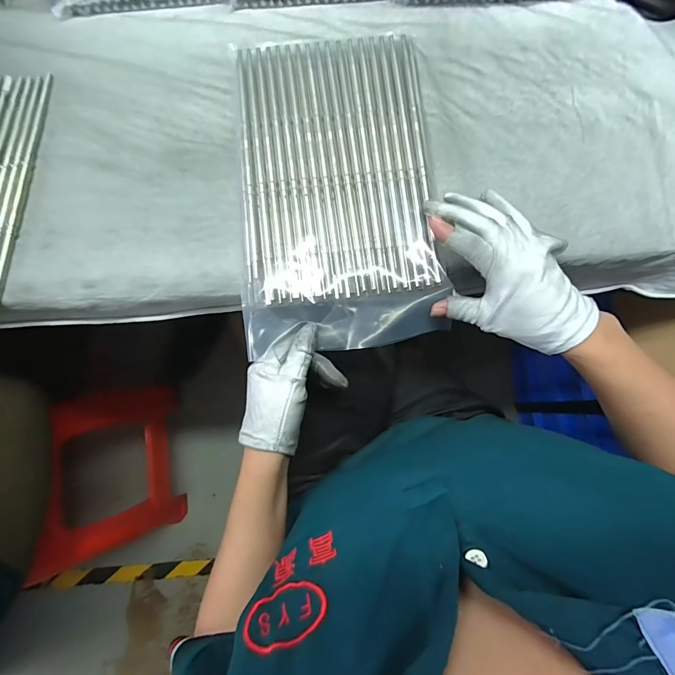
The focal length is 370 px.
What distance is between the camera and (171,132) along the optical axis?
37.3 cm

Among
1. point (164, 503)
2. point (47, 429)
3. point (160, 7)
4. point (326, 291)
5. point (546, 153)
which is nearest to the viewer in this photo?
point (326, 291)

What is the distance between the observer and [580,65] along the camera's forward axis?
382mm

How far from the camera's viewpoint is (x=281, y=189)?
0.343m

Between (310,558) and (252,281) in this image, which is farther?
(252,281)

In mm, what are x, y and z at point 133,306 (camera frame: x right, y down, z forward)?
(-193, -29, 351)

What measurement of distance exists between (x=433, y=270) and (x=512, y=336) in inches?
3.35

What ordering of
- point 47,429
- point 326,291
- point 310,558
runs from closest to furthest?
point 310,558 → point 326,291 → point 47,429

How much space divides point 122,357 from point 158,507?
1.231ft

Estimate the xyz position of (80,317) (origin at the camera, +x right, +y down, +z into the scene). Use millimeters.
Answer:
(-252, -19, 365)

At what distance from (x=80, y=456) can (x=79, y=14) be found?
768 millimetres

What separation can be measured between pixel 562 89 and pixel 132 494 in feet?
3.648

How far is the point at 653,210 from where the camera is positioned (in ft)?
1.137

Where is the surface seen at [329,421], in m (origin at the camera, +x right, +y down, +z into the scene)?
(-0.009, 0.092, 0.405)

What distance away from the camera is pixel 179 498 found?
3.348ft

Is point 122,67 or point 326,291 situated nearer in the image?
point 326,291

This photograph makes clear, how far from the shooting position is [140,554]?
0.994 metres

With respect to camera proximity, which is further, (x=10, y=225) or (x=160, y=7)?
(x=160, y=7)

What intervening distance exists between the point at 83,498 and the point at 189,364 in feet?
1.253

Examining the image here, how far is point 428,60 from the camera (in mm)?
382

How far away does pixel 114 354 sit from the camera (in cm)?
85.4

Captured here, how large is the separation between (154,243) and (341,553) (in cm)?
30.3

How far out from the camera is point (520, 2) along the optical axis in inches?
15.63
